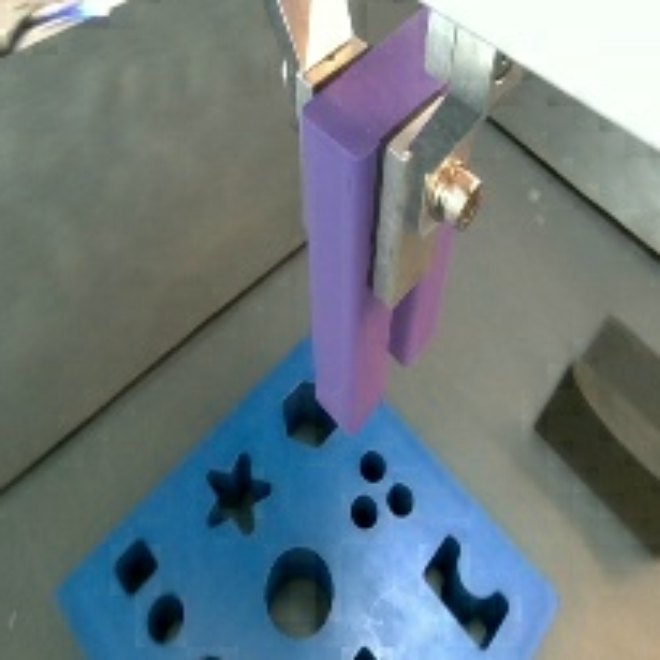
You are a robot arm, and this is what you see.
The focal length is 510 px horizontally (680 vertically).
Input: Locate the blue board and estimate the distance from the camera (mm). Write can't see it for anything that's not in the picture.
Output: (214, 565), 324 millimetres
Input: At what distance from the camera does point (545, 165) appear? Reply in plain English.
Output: 602 millimetres from the camera.
